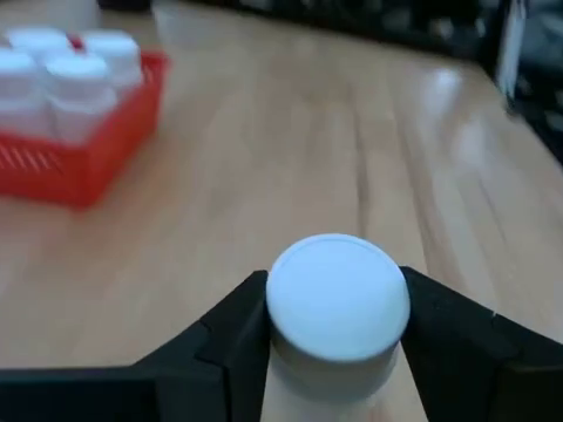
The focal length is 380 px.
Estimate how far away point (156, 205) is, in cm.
25.3
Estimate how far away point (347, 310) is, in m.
0.09
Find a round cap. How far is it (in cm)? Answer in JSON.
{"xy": [339, 304], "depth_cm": 8.8}
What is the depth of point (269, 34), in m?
0.57
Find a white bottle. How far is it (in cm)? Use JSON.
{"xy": [77, 74], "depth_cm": 22.6}
